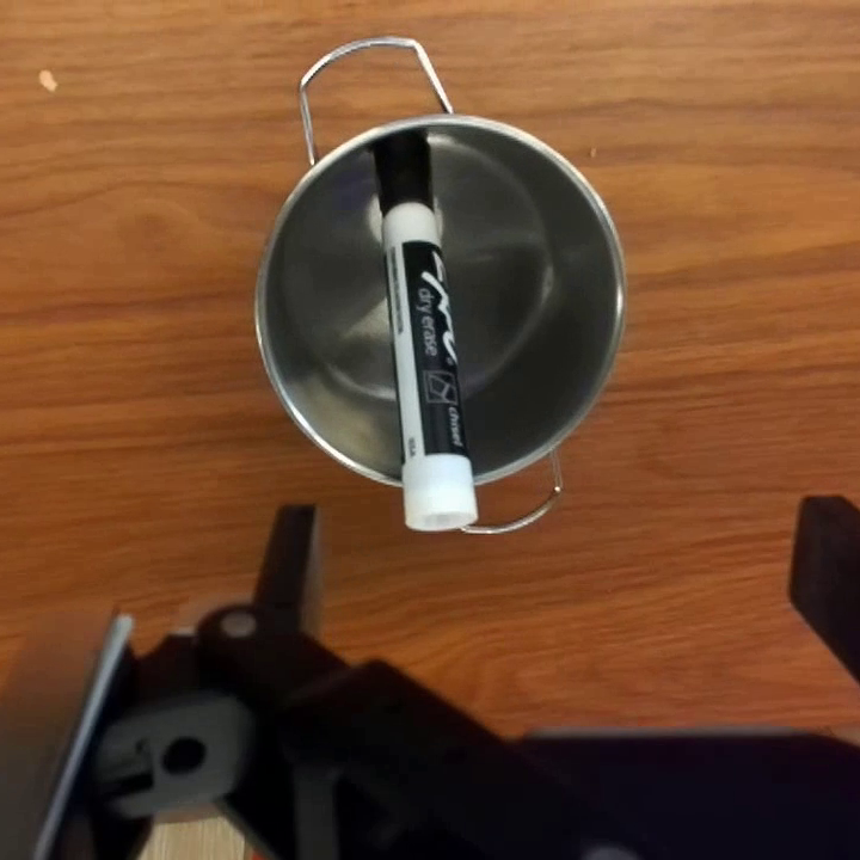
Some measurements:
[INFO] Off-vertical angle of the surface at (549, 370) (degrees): 14 degrees
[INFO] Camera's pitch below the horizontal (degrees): 70 degrees
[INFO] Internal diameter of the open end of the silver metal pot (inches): 3.5 in
